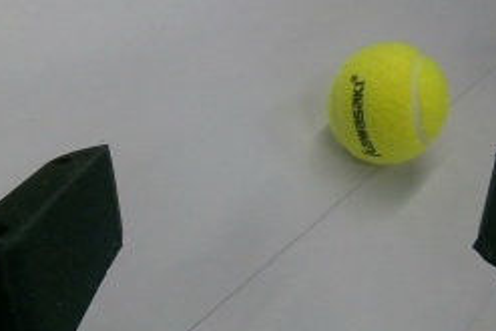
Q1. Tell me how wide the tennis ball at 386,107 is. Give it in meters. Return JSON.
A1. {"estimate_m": 0.062}

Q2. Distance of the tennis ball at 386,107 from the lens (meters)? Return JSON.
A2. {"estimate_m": 0.219}

